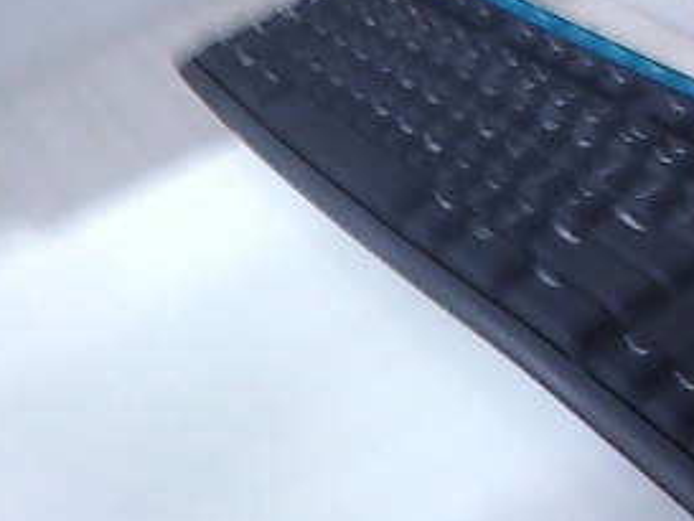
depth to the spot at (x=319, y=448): 38.8 cm.
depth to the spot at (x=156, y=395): 42.3 cm.
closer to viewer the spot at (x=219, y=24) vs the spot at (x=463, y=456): The spot at (x=463, y=456).
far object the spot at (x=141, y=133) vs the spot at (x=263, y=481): The spot at (x=141, y=133).
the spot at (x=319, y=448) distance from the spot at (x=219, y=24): 41.0 cm.
